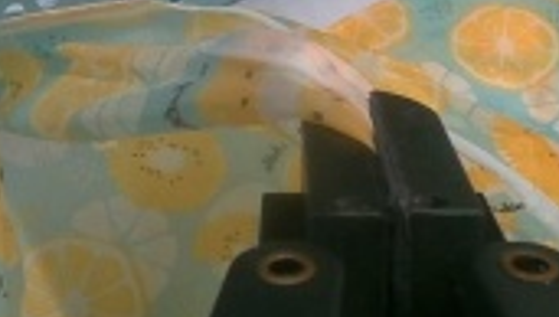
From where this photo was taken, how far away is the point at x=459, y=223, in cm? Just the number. 7.9
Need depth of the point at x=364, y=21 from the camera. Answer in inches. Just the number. 13.7
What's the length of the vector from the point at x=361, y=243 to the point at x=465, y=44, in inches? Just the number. 10.8
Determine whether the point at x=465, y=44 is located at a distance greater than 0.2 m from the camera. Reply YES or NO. YES
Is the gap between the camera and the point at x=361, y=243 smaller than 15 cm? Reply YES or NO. YES
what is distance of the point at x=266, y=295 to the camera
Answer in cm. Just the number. 6.9
